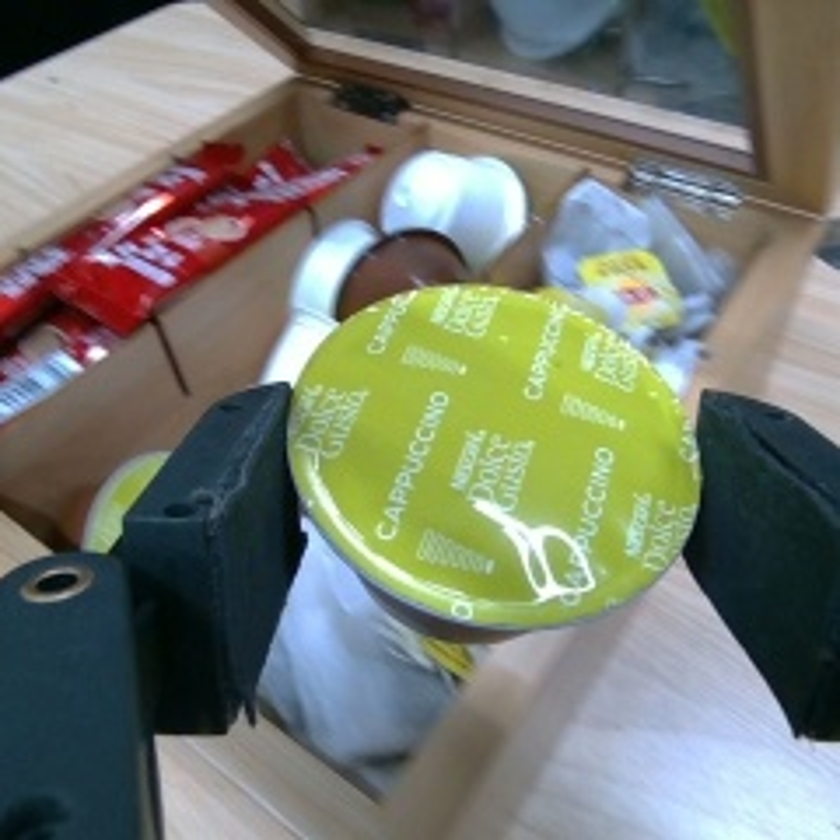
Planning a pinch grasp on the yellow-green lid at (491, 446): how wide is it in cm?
4.5
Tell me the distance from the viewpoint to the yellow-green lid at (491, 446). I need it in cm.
8.3
